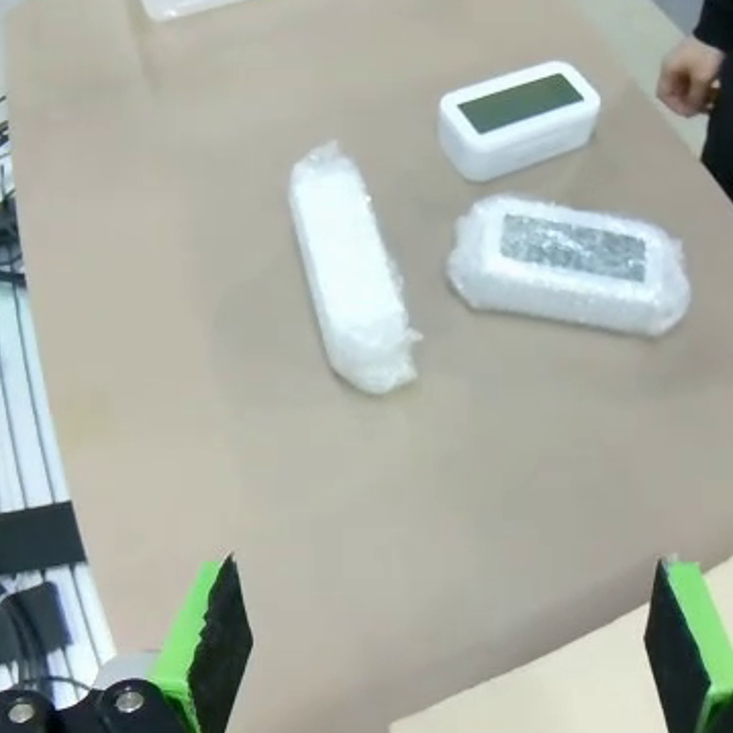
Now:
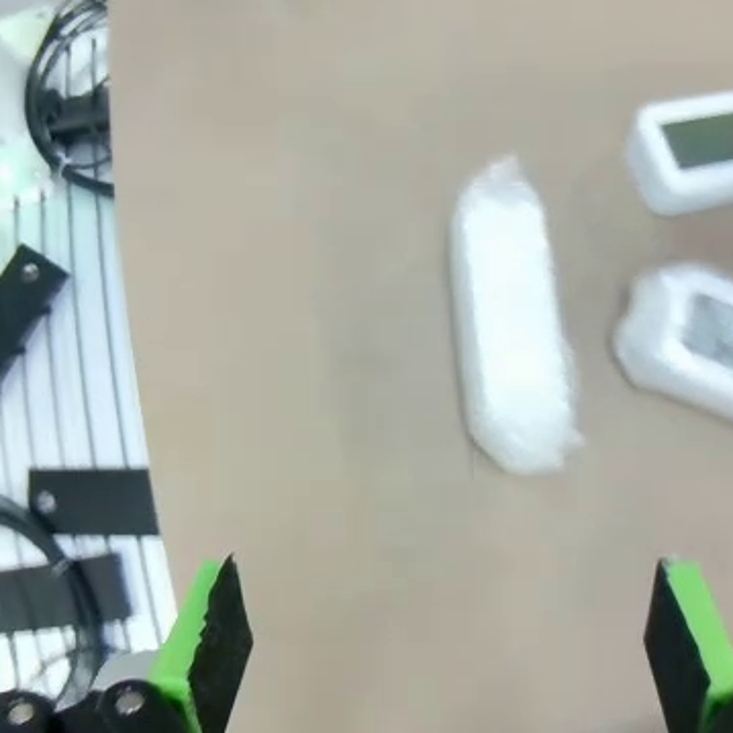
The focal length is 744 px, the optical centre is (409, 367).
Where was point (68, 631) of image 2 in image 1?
[14, 667]
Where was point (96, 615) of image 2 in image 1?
[39, 647]
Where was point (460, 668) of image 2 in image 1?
[363, 586]
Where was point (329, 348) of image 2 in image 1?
[206, 330]
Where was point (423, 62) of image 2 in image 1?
[263, 110]
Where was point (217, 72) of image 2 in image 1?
[98, 147]
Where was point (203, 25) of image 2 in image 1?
[84, 116]
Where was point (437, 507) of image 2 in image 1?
[316, 442]
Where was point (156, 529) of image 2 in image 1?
[83, 556]
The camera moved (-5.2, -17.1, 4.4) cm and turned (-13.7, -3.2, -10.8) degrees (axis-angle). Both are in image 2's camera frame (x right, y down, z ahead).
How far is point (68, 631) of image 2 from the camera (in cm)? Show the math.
In image 1: (14, 667)
Lens distortion: too large to triangulate
Depth: about 57.2 cm
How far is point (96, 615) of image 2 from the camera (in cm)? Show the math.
In image 1: (39, 647)
Lens distortion: too large to triangulate
Depth: about 56.7 cm
